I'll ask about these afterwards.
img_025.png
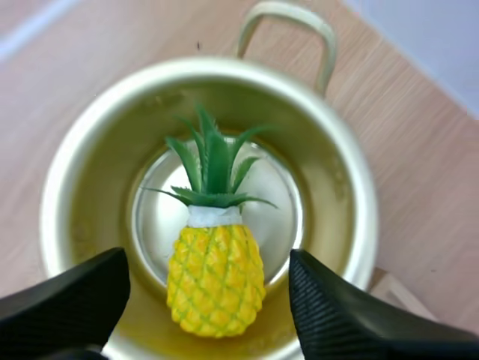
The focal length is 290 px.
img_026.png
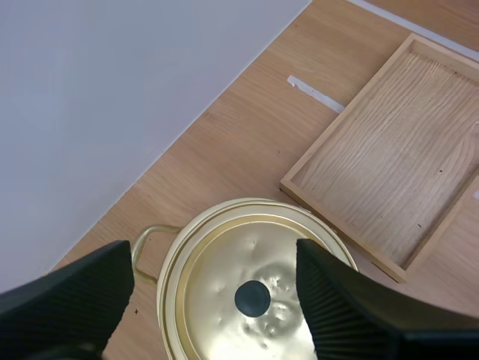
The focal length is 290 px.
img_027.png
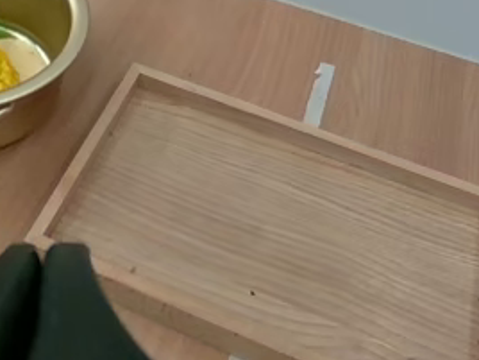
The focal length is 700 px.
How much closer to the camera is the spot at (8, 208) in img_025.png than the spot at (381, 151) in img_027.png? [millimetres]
296
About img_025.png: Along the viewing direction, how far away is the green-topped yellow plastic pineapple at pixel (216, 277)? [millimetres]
153
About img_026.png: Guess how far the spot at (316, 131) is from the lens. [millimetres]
365
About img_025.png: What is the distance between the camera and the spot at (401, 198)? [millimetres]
219
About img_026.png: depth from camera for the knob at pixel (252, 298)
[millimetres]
221
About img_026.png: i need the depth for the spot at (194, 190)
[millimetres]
360
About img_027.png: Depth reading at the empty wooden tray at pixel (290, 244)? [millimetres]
433
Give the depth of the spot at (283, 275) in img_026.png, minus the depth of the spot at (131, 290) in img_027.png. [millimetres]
-133
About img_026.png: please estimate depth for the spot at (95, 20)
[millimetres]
210
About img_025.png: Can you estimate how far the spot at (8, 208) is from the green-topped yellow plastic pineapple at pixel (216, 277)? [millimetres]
168
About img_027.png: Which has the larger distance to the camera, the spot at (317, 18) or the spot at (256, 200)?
spot at (317, 18)
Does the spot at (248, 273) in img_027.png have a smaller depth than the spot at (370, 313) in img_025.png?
no
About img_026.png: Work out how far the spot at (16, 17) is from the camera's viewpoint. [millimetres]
174
